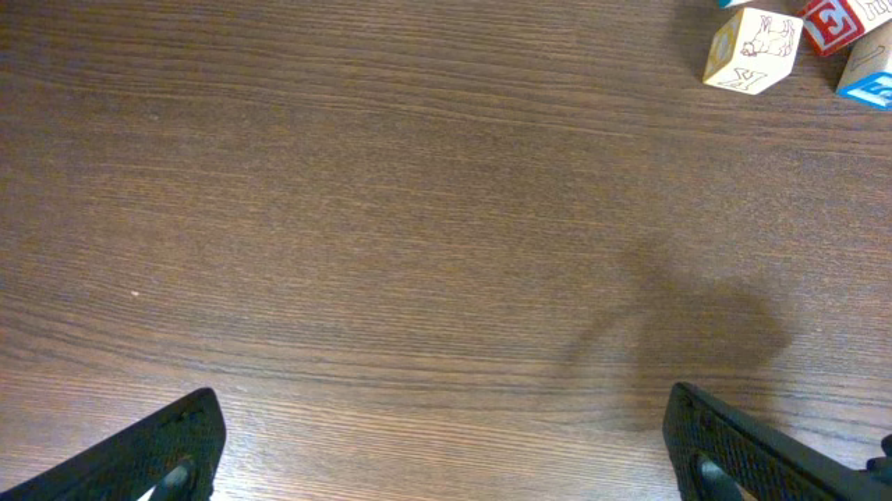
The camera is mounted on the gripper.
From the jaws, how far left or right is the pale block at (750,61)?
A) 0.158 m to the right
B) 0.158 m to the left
A)
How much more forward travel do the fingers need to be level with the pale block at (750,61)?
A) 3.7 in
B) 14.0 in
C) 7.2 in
C)
